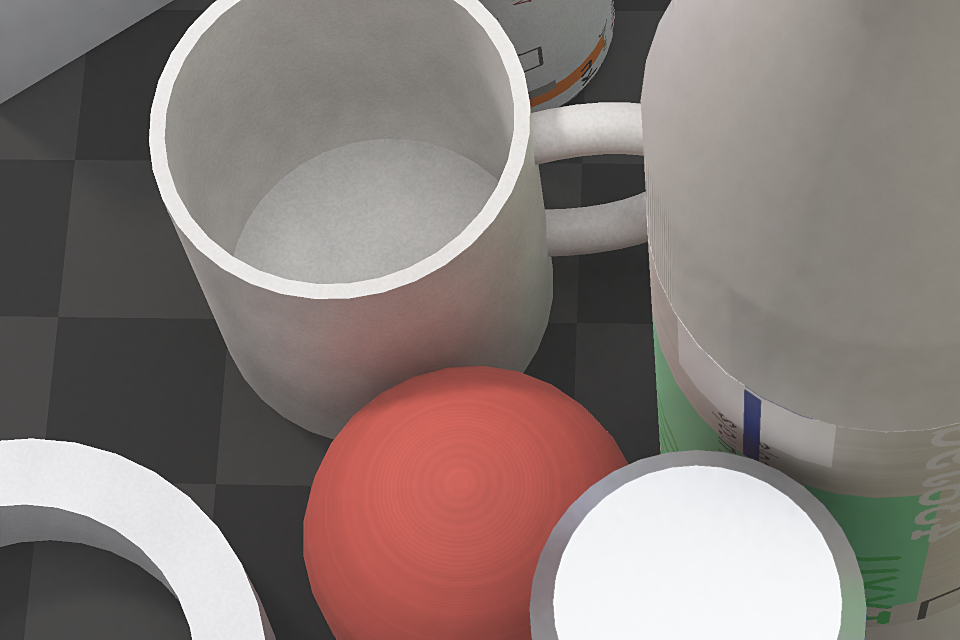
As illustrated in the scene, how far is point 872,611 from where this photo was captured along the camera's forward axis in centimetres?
52.9

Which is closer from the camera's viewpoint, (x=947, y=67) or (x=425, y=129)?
(x=947, y=67)

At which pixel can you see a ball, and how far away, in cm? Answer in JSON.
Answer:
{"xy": [447, 504], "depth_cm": 52.7}

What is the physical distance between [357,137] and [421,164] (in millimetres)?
15

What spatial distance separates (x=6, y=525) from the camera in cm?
59.0

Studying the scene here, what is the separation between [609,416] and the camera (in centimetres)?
60.1

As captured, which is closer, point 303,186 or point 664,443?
point 664,443

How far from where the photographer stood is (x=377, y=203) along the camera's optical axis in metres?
0.620

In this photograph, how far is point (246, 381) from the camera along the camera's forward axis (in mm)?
611

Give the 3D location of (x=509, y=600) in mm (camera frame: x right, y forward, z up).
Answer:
(5, 527, -52)

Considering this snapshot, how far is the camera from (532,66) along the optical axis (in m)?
0.601

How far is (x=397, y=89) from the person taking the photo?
602 mm

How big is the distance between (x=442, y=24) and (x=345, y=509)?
100 mm

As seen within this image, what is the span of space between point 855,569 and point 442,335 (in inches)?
5.15

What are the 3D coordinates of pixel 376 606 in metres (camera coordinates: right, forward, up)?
(-0.019, 0.533, -0.054)

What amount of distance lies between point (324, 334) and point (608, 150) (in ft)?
0.214

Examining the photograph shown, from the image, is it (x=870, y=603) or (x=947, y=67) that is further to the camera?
(x=870, y=603)

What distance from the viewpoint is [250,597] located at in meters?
0.568
